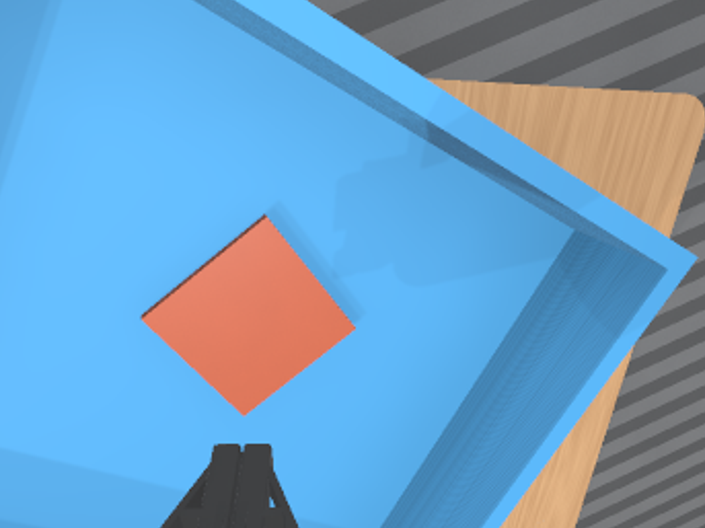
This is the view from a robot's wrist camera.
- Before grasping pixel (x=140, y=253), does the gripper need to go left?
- Yes
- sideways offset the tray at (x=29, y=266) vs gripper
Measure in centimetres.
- 6.2 centimeters to the left
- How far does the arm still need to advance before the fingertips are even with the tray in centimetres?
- Approx. 4.5 centimeters
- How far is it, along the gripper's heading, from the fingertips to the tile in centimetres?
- Approx. 5.3 centimeters
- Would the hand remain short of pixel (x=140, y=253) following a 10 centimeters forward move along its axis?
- No
